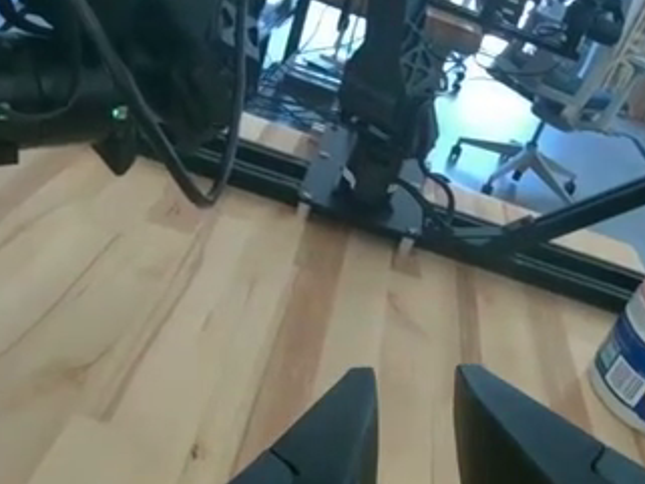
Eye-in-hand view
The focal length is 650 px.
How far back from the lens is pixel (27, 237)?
~498 millimetres

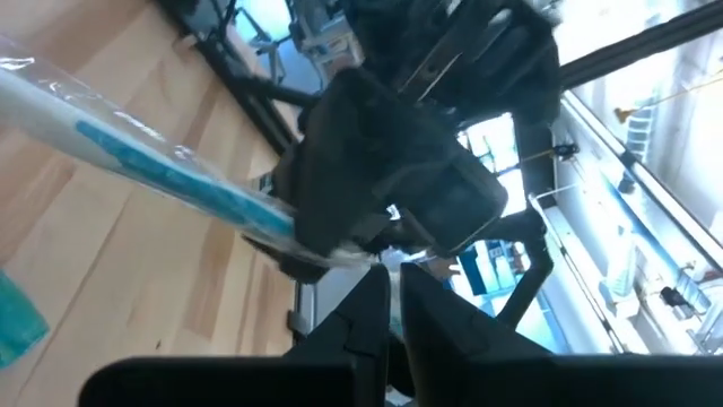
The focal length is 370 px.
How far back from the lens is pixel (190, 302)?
~344 millimetres

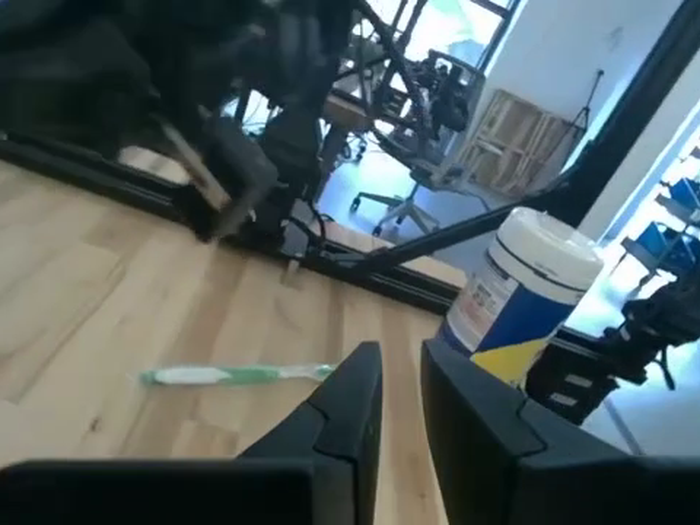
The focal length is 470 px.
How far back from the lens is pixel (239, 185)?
~203 millimetres

